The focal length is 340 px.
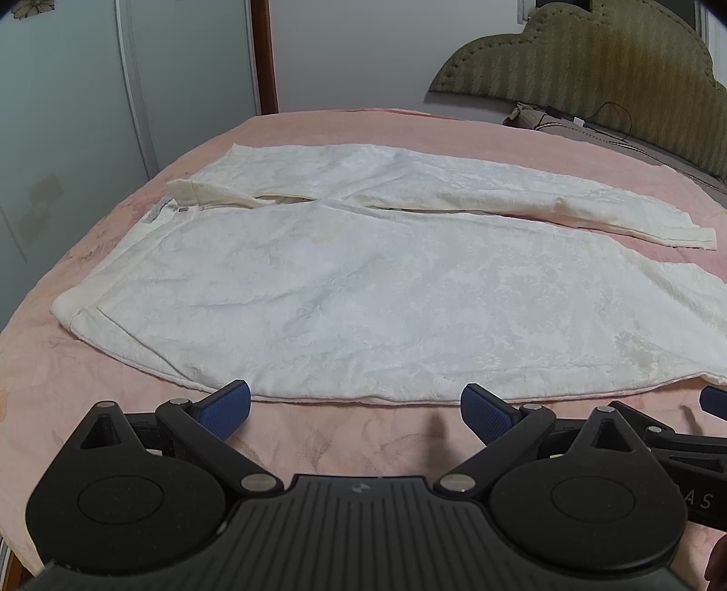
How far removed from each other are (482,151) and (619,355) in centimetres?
46.9

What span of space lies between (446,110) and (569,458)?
1577 mm

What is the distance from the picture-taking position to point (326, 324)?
24.1 centimetres

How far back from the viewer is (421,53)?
114.5 centimetres

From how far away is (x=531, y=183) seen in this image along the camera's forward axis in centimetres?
37.7

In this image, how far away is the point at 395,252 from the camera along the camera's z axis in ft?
0.97

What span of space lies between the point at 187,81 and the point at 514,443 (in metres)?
1.30

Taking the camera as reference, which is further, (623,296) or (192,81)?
(192,81)

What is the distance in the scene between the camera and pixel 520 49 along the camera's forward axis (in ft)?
3.26

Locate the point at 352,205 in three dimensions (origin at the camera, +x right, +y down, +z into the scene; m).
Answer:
(-0.008, -0.105, 0.347)

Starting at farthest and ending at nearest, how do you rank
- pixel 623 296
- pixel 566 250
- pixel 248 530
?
pixel 566 250 → pixel 623 296 → pixel 248 530

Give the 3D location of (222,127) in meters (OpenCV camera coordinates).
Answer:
(-0.552, -0.714, 1.151)

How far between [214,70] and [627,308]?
4.658 ft

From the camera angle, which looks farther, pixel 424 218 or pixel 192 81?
pixel 192 81

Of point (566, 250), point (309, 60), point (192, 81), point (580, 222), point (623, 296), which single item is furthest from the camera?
point (309, 60)

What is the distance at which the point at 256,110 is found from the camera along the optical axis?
4.479ft

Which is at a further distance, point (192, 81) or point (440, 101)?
point (440, 101)

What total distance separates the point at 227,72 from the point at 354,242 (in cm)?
128.2

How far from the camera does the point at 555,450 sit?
8.7cm

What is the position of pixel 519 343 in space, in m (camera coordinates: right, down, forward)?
(0.112, 0.027, 0.218)

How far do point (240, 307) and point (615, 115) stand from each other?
1.72 metres

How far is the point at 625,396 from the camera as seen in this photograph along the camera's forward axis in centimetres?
17.8

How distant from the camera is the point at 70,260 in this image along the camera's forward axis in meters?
0.32
